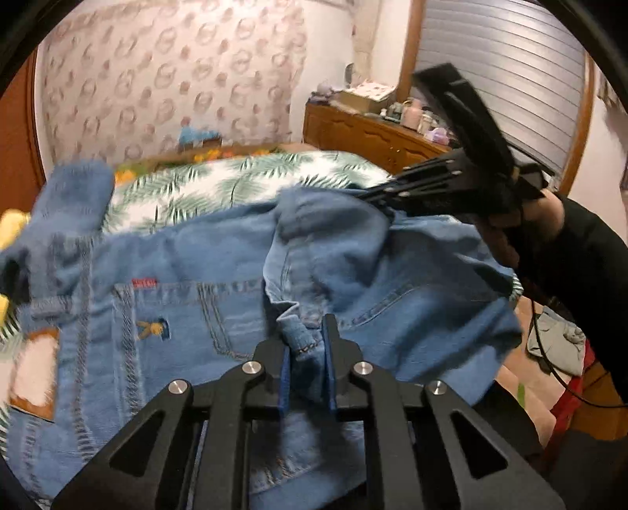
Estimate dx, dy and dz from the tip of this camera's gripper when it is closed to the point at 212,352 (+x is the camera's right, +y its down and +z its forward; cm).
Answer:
(-5.7, 1.9, 0.1)

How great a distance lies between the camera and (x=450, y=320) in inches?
5.81

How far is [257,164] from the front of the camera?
0.402m

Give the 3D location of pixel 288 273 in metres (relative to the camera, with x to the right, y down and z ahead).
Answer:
(-0.014, 0.007, 0.174)

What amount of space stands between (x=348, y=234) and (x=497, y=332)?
14.5 cm

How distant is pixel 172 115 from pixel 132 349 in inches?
78.72

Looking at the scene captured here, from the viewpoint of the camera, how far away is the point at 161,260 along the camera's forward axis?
16.8cm

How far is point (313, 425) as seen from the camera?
0.105m

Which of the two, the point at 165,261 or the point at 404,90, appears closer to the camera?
the point at 165,261

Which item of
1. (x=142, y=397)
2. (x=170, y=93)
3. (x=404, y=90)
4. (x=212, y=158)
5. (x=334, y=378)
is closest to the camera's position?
(x=334, y=378)

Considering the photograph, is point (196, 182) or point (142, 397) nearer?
point (142, 397)

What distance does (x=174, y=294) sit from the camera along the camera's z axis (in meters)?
0.154

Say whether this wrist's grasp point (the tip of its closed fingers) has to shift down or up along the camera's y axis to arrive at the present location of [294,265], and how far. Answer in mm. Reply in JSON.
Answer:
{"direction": "up", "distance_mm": 33}

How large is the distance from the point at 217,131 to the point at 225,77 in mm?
479

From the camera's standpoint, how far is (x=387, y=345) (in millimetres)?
136

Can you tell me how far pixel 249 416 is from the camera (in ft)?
0.213

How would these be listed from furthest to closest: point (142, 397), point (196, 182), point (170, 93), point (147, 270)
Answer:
point (170, 93), point (196, 182), point (147, 270), point (142, 397)

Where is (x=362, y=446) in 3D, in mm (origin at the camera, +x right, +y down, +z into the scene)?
(28, 95, 96)

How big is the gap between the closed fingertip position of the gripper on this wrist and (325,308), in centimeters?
2.9

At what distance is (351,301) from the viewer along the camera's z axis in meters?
0.163

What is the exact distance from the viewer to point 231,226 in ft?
0.734

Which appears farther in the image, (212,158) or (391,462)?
(212,158)

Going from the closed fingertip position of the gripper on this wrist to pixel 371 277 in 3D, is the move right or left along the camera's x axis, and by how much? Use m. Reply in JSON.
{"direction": "right", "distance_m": 0.048}

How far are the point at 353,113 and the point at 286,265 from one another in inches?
70.53

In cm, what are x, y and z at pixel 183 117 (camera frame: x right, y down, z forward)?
(-97.3, -114.5, 147.5)

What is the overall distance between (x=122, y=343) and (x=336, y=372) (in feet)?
0.443

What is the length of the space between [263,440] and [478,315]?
16.8 cm
